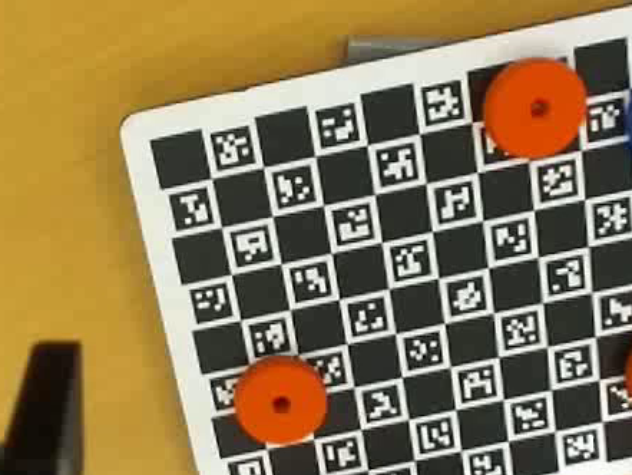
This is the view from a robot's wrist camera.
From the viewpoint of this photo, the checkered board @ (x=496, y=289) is 43.0 cm away.
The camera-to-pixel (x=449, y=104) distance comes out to 40.1 cm.
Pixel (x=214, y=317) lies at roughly 41.4 cm from the camera.
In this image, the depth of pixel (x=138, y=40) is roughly 39.6 cm.
